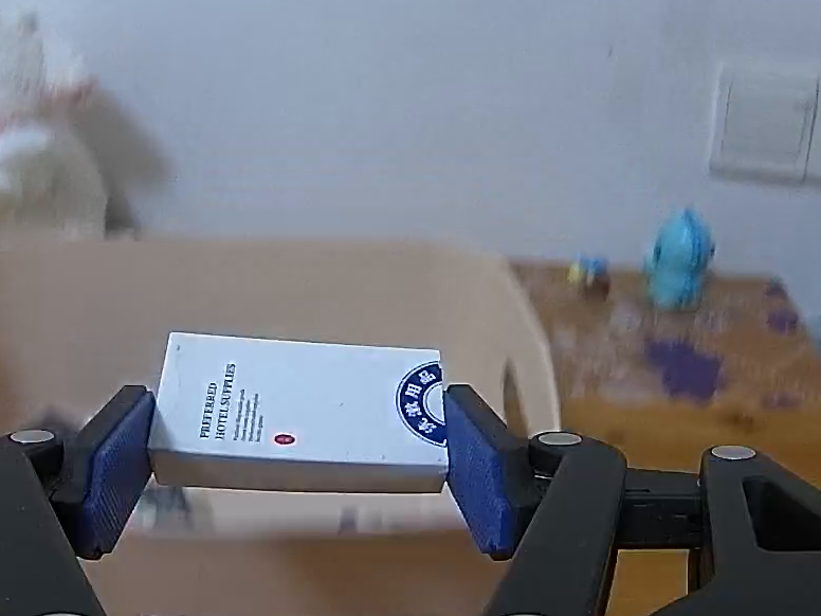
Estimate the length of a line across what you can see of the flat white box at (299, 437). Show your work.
Real size ≈ 2.8 cm
Endpoints: (297, 492), (304, 341)
Size in the image = √((304 - 297)² + (492 - 341)²) = 151 px
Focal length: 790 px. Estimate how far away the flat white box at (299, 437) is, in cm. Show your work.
Distance from the camera = focal length · real size / size in the image = 790 · 2.8 / 151 = 14.6 cm
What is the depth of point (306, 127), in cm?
63.4
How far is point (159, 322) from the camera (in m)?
0.406
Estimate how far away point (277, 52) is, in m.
0.617
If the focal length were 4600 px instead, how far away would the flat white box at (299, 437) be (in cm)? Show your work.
Distance from the camera = focal length · real size / size in the image = 4600 · 2.8 / 151 = 85.3 cm
